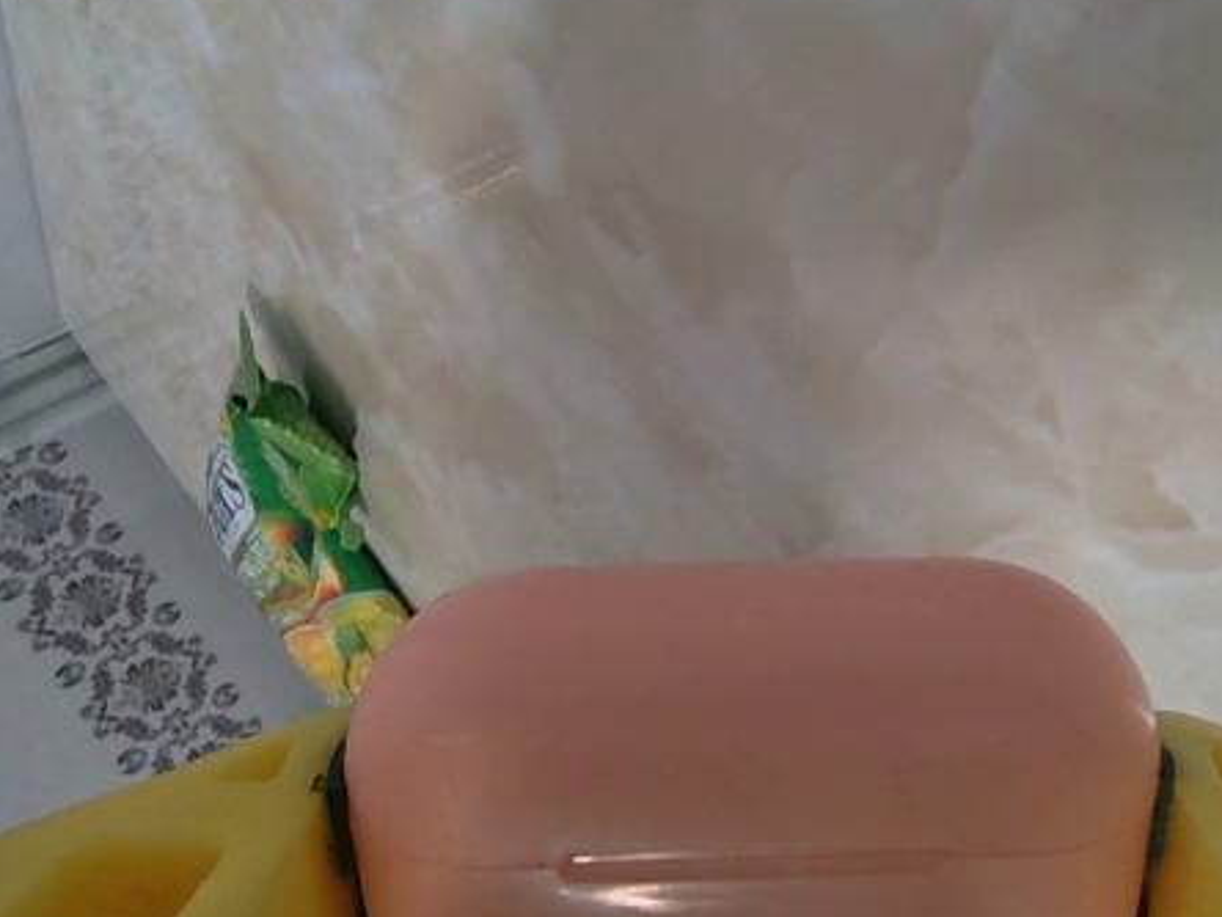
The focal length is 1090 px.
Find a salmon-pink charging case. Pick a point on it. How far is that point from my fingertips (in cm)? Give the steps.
Where the fingertips would meet: at (753, 776), depth ≈ 9.3 cm
Salmon-pink charging case: at (791, 788), depth ≈ 6.8 cm
Forward = object depth − fingertip depth = 6.8 − 9.3 = -2.5 cm
Right of the fingertips ≈ 0.2 cm
Down from the fingertips ≈ -0.9 cm
Straight-line distance = √(forward² + right² + down²) = √((-2.5)² + 0.2² + (-0.9)²) = 2.7 cm
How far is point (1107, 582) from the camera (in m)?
0.15
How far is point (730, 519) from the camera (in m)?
0.22
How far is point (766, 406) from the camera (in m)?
0.19
